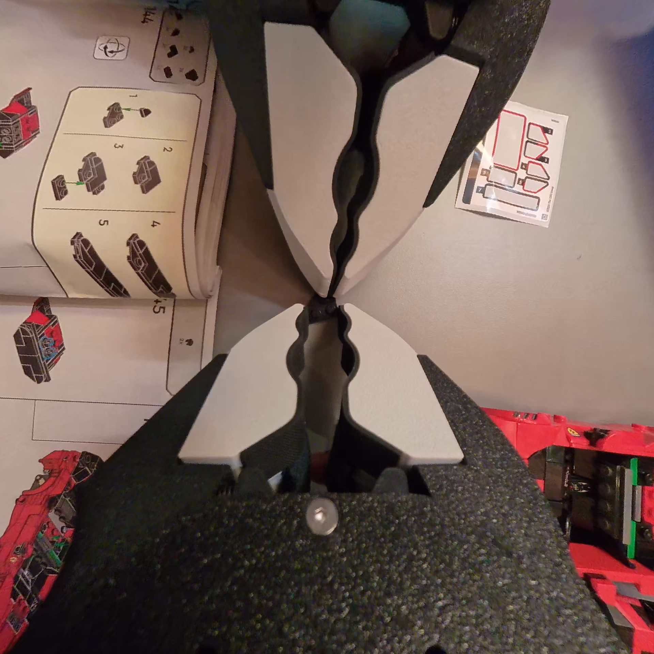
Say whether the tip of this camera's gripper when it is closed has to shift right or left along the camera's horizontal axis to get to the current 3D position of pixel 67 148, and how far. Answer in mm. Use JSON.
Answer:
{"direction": "left", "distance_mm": 115}

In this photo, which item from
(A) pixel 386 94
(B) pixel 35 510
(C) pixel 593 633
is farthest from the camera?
(B) pixel 35 510

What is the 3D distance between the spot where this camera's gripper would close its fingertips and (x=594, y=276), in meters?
0.15

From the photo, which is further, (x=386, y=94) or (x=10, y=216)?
(x=10, y=216)

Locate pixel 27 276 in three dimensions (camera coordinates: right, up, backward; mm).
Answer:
(-136, 23, -125)

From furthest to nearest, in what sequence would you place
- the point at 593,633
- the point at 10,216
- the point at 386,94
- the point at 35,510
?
the point at 35,510 > the point at 10,216 > the point at 386,94 > the point at 593,633

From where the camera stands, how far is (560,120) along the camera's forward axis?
15.5 cm

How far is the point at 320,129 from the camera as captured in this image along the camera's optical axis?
0.09m

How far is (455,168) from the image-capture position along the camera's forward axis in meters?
0.10

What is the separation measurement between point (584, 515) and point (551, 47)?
25.5 cm

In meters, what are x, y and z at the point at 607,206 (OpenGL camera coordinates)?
(0.156, 0.067, -0.153)

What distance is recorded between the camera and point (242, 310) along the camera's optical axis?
146 millimetres

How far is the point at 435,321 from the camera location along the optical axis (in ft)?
0.48

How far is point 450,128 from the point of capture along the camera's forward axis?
0.09 meters

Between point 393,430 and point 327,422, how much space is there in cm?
7.9

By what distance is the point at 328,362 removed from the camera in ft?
0.48

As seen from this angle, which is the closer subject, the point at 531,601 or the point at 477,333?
the point at 531,601

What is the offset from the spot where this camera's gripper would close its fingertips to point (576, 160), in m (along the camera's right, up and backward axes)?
(0.141, 0.085, -0.010)

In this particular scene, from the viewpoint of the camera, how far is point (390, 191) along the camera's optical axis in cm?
10.0

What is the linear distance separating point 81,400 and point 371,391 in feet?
0.50

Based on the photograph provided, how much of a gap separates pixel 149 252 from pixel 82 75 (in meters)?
0.10

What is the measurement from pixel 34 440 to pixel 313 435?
14.0 cm

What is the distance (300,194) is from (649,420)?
0.21 metres

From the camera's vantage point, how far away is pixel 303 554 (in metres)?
0.04

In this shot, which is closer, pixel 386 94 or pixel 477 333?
pixel 386 94

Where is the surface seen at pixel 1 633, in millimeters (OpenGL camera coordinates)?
(-158, -149, -133)

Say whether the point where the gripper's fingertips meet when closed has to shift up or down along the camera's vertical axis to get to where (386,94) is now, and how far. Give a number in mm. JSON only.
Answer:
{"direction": "up", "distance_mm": 61}
